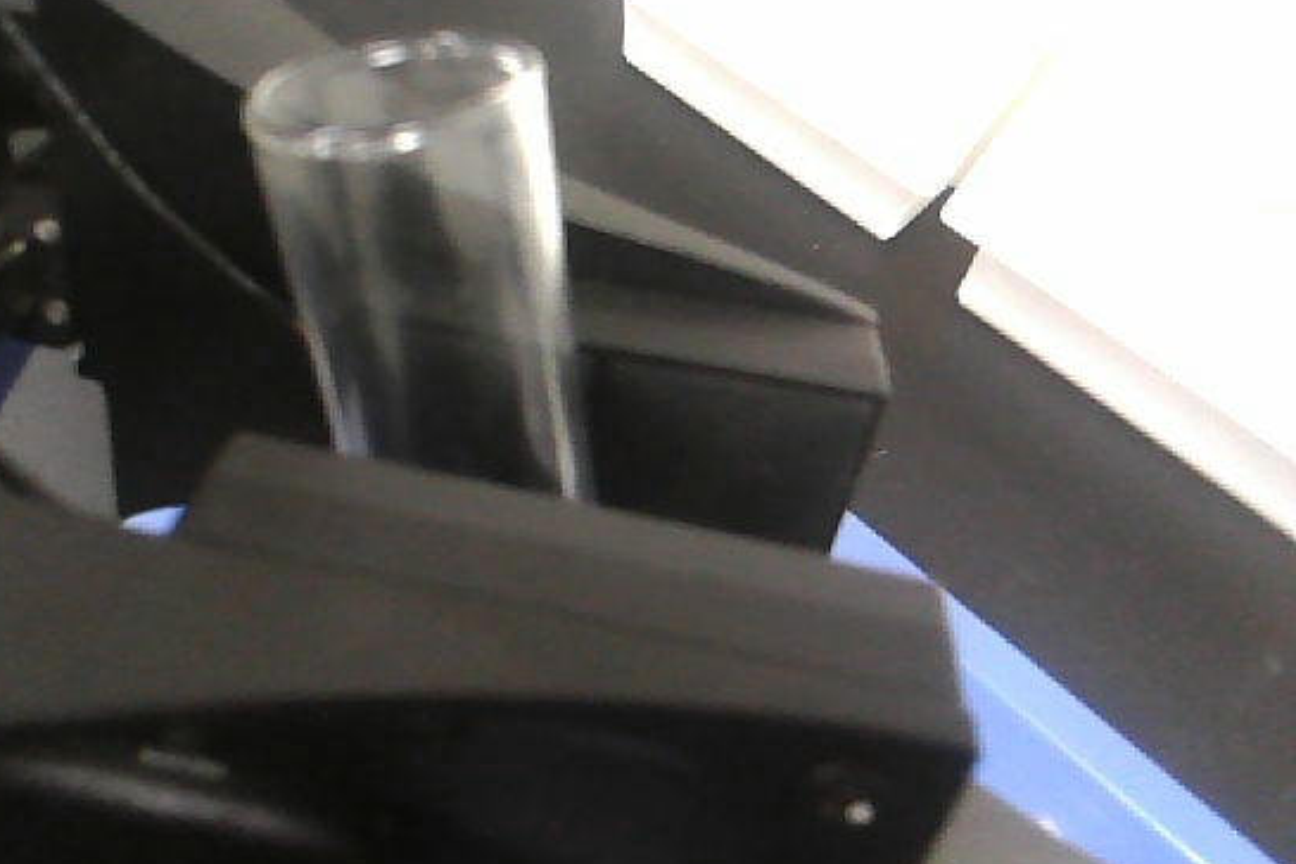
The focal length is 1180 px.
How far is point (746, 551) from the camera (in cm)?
7.2
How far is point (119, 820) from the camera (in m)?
0.06
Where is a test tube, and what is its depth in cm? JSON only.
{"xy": [402, 153], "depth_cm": 8.8}
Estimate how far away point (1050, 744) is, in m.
0.30
